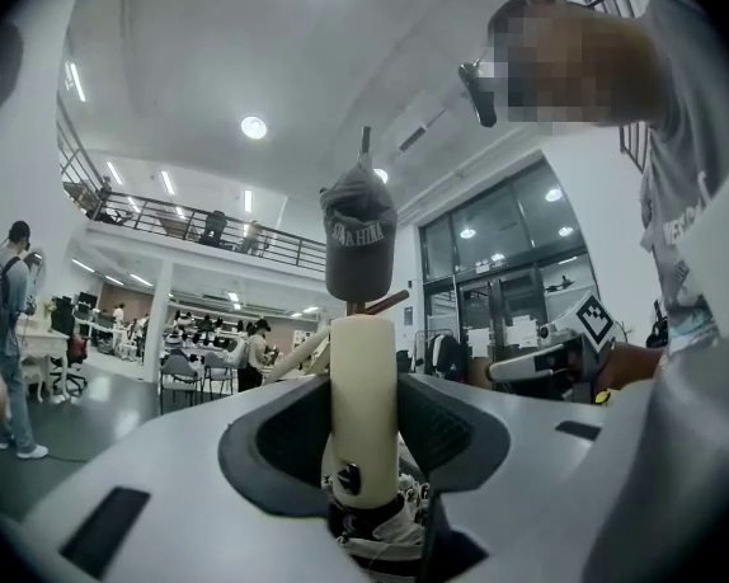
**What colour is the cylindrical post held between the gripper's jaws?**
The post is a pale cream colour.

**Taking 1.5 ft as the threshold, is the cap seen at (x=357, y=238) beyond it from the camera? Return a boolean.**
false

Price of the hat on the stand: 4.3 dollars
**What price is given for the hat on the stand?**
4.3 dollars

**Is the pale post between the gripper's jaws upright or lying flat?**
Upright

**In this picture, how far from the camera is the point at (x=427, y=264) in feet? Reply in plain English.**
Roughly 15.9 ft.

**How far does the camera sit from the point at (x=521, y=352) in feet? Reply in plain English.**
Estimated at 8.6 ft.

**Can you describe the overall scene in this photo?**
A gripper holds a pale cylindrical post in a large indoor space with a high ceiling and an upper level behind railings. Several people, chairs and desks are in the background on the left, and there are large dark-framed glass panels on the right. A person in a T-shirt is close by at the right edge, with the face area pixelated.

